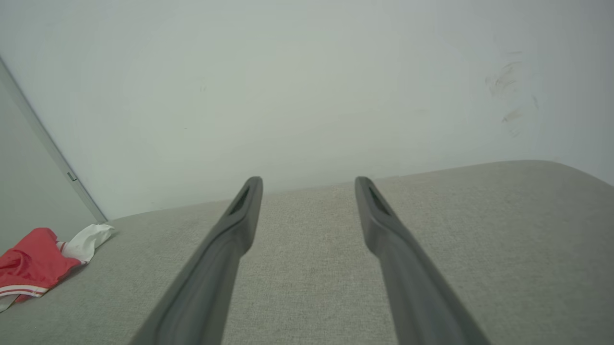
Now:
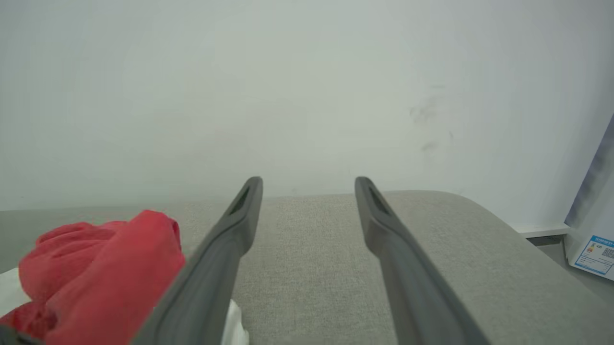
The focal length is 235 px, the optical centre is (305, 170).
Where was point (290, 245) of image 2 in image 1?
hidden
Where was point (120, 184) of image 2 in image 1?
[226, 185]
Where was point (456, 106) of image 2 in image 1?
[538, 69]
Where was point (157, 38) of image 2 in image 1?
[245, 61]
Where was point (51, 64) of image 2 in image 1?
[169, 97]
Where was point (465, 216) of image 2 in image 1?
[559, 179]
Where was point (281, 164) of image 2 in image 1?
[357, 153]
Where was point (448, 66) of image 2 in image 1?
[523, 30]
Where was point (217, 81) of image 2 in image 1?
[296, 88]
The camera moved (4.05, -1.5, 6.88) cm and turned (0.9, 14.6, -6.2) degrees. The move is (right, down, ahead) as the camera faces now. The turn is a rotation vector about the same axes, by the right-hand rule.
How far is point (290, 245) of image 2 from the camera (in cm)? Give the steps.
In image 1: hidden, so can't triangulate
Depth by eye ≈ 29.8 cm
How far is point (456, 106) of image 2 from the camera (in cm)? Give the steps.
In image 1: (538, 69)
Lens distortion: too large to triangulate
Depth by eye ≈ 54.7 cm
